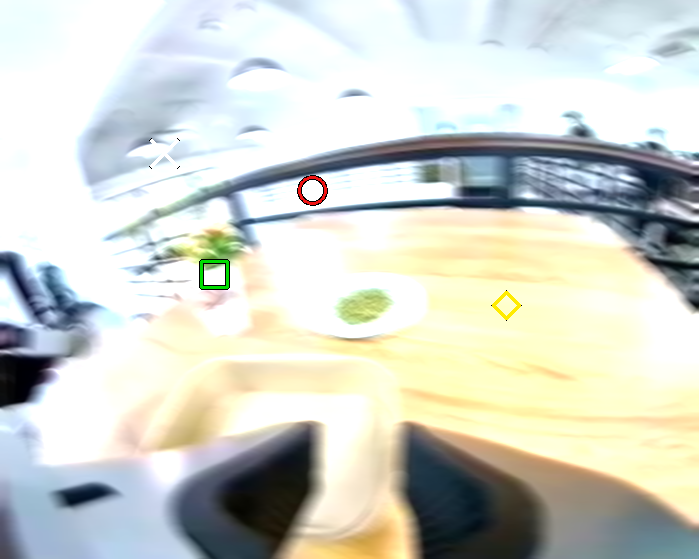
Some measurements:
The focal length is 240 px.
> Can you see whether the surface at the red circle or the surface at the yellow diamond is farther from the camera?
The surface at the red circle
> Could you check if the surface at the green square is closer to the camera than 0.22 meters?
No
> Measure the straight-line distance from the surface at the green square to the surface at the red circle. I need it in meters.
7.034 meters
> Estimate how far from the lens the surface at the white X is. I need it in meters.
4.199 meters
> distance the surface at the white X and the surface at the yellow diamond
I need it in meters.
6.247 meters
